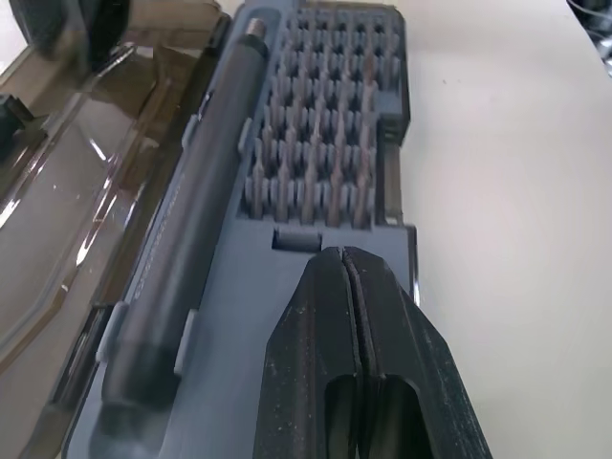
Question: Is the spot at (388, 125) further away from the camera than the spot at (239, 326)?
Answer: Yes.

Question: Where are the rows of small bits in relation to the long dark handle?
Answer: The rows of small bits are next to the handle, on its right.

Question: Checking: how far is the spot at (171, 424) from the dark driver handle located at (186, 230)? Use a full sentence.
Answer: Measured point to point, the spot at (171, 424) and the dark driver handle located at (186, 230) are 46 mm apart.

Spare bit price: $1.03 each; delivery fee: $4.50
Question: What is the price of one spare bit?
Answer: $1.03

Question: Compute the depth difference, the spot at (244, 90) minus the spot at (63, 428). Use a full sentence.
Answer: The spot at (244, 90) is farther from the camera than the spot at (63, 428) by 46 mm.

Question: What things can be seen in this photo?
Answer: A driver handle, small bits, an open case, a pale surface and black gripper jaws

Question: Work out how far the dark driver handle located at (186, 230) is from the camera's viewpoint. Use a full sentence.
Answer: The picture puts the dark driver handle located at (186, 230) at a depth of 99 mm.

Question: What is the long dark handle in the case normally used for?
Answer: Turning screws

